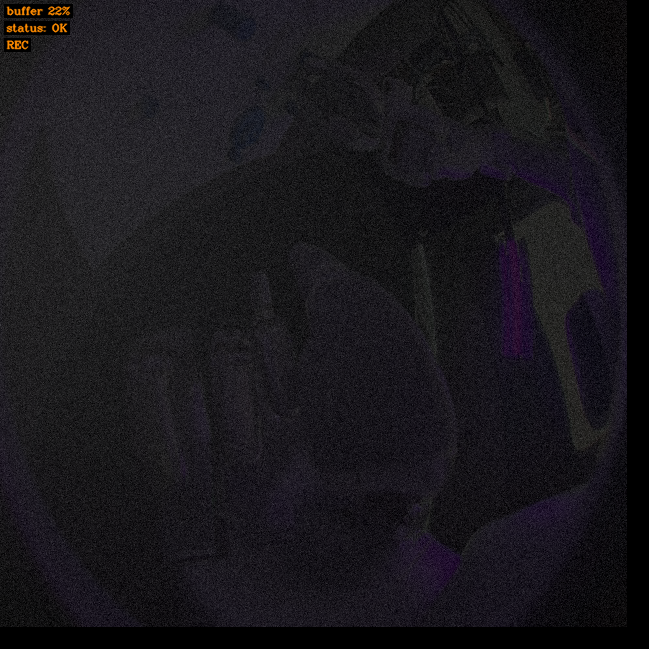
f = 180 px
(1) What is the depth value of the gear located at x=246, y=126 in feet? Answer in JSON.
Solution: {"estimate_ft": 0.6}
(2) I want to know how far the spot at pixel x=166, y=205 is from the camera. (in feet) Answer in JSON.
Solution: {"estimate_ft": 0.6}
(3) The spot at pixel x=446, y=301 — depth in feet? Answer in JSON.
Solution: {"estimate_ft": 4.9}
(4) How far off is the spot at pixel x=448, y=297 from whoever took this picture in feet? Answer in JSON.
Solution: {"estimate_ft": 4.9}
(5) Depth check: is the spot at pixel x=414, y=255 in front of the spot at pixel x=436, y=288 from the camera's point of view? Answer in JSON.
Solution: {"estimate": false}
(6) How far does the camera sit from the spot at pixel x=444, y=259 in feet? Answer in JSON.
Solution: {"estimate_ft": 5.9}
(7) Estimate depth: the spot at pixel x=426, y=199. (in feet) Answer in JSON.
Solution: {"estimate_ft": 6.7}
